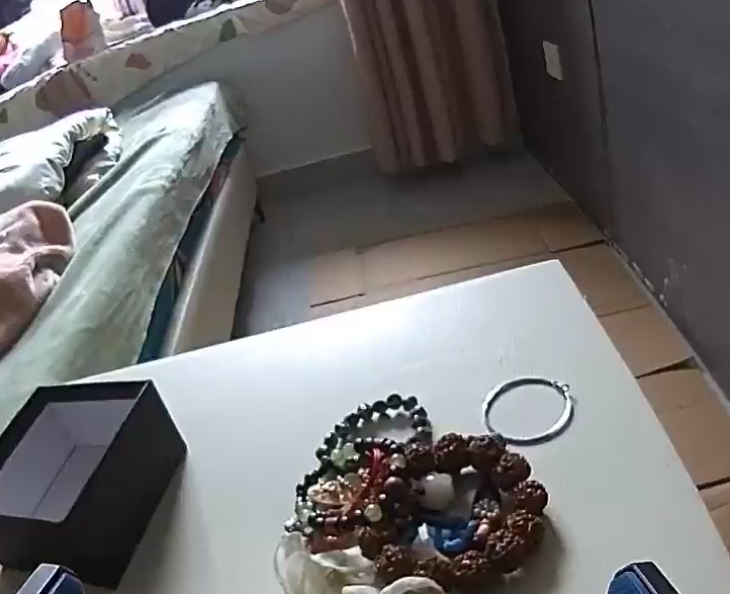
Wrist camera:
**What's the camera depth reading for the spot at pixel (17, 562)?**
12.1 inches

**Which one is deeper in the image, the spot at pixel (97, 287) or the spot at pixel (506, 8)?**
The spot at pixel (506, 8)

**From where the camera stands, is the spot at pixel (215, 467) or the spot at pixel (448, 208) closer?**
The spot at pixel (215, 467)

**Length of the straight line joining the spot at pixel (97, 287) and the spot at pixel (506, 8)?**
55.0 inches

